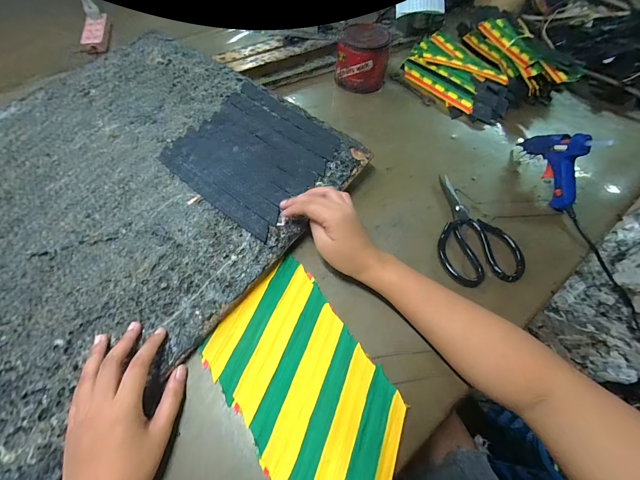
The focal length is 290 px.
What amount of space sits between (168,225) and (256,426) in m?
0.26

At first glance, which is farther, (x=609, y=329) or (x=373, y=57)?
(x=373, y=57)

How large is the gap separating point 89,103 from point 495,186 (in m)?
0.69

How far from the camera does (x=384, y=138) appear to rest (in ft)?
1.76

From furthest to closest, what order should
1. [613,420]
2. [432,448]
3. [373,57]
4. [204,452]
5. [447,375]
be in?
1. [373,57]
2. [432,448]
3. [447,375]
4. [204,452]
5. [613,420]

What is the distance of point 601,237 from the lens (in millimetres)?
473

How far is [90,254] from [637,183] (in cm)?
89.4

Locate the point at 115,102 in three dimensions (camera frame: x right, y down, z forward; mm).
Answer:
(-343, -231, 482)

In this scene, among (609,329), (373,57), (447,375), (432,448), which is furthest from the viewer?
(373,57)

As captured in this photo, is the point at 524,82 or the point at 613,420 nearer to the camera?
the point at 613,420

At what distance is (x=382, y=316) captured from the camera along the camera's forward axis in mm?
347

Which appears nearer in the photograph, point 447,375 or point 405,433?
point 405,433

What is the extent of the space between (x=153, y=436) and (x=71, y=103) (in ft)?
1.74

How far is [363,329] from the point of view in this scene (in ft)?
1.11

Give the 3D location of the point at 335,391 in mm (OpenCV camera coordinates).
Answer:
(16, 160, 305)

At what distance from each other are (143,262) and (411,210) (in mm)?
376

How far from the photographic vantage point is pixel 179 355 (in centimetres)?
30.5

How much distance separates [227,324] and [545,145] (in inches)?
21.53

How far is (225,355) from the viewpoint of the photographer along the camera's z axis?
318mm

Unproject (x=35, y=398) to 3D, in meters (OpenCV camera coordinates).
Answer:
(-0.277, 0.155, 0.280)

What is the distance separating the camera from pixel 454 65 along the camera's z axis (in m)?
0.60

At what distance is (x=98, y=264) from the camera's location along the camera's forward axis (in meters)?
0.35

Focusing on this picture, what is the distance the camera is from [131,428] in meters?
0.24
